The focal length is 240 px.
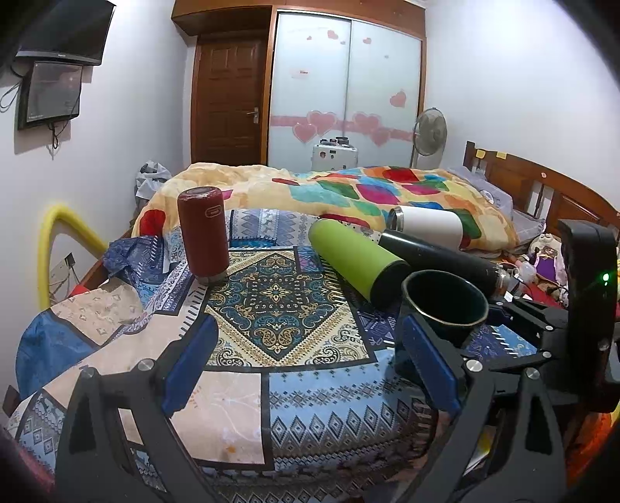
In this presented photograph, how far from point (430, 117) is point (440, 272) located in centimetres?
193.7

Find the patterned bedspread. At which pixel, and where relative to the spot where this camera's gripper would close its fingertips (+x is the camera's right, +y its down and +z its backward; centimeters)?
(279, 310), offset (-3.6, 3.6, -14.0)

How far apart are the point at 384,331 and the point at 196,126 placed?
288.8 cm

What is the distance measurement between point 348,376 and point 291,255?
23.5 cm

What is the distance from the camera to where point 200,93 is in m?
2.080

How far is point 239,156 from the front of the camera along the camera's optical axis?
2.516 m

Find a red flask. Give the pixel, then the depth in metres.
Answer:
(204, 240), 0.267 metres

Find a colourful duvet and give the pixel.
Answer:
[349, 194]

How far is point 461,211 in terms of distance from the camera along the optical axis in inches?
33.18

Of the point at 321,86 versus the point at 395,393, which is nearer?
the point at 395,393

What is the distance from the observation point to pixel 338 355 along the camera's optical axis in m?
0.213

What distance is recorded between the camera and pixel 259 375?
0.186 meters

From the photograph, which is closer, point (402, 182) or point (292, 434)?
point (292, 434)

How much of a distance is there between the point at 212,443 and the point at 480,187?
1.532m

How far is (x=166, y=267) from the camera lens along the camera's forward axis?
563 mm

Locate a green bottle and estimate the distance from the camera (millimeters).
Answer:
(357, 263), 282 millimeters

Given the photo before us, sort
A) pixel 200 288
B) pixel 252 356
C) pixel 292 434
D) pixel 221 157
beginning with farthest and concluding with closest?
pixel 221 157 > pixel 200 288 > pixel 252 356 > pixel 292 434

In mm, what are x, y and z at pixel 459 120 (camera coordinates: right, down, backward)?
(1226, -1062, -1476)

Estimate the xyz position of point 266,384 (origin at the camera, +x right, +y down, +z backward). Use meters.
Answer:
(-0.038, 0.116, -0.179)

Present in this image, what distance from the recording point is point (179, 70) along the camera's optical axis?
1762mm

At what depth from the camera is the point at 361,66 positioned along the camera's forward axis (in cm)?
170.6
